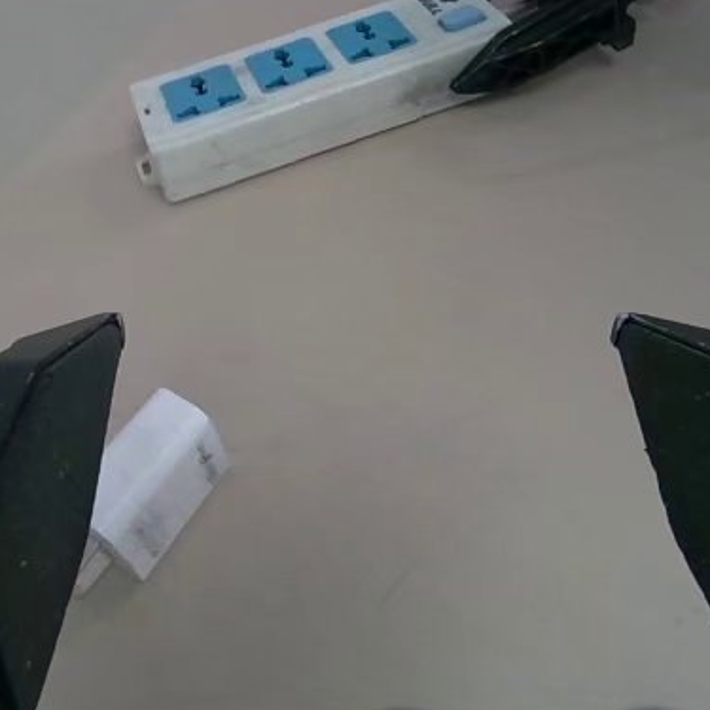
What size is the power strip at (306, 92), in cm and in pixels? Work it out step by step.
Actual size ≈ 16.2 cm
Opposite edges: (146, 145), (494, 32)
Size in the image = √((494 - 146)² + (145 - 32)²) = 366 px
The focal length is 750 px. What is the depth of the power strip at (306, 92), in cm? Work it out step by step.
Depth = focal length × actual size / size in the image = 750 × 16.2 / 366 = 33.2 cm
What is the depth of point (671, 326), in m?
0.09
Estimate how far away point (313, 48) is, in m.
0.35
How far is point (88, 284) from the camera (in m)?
0.31
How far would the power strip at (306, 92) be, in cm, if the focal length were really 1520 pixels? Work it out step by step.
Depth = focal length × actual size / size in the image = 1520 × 16.2 / 366 = 67.3 cm
